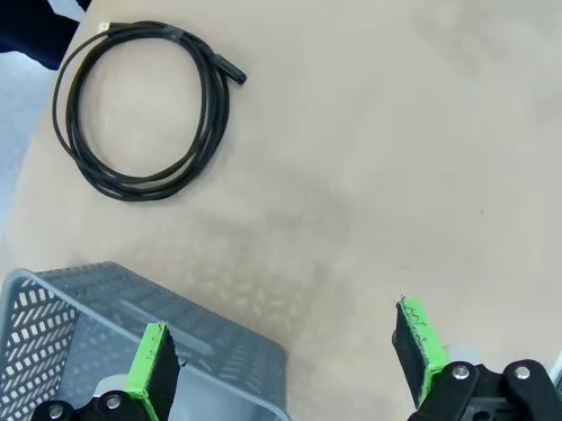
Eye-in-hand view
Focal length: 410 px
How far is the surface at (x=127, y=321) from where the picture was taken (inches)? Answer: 9.9in
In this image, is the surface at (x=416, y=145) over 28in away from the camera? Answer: No
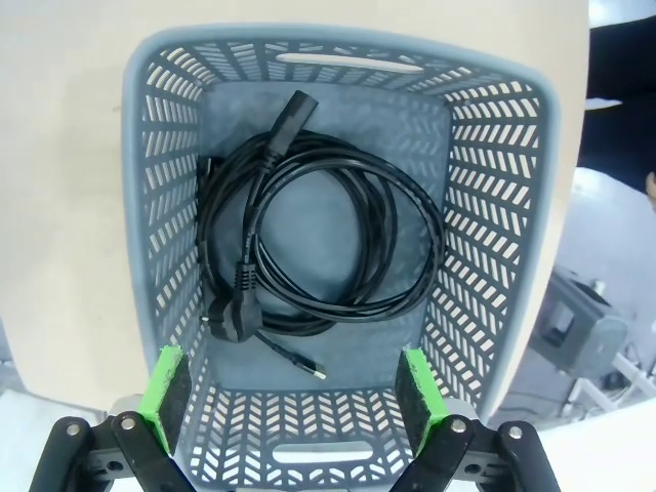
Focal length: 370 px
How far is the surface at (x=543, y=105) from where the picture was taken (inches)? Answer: 6.8in
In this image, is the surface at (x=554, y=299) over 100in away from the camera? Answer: No
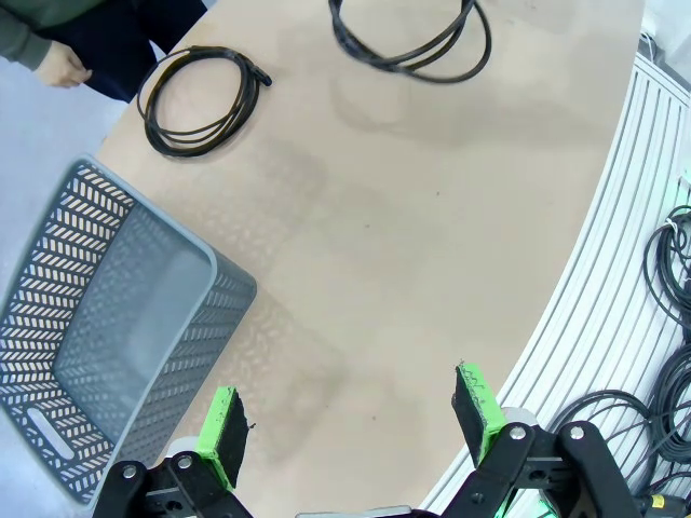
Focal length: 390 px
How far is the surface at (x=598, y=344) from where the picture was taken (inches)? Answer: 18.8in
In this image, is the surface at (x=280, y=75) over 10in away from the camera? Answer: Yes
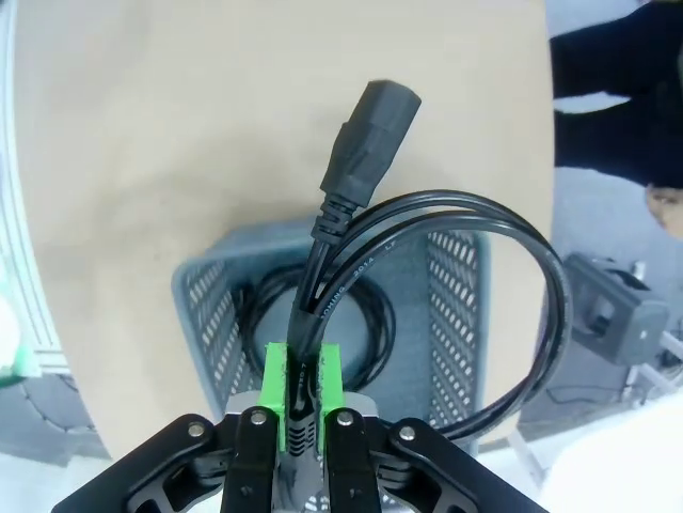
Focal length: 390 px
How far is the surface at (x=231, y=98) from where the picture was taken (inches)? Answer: 12.8in
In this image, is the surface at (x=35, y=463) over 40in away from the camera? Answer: Yes
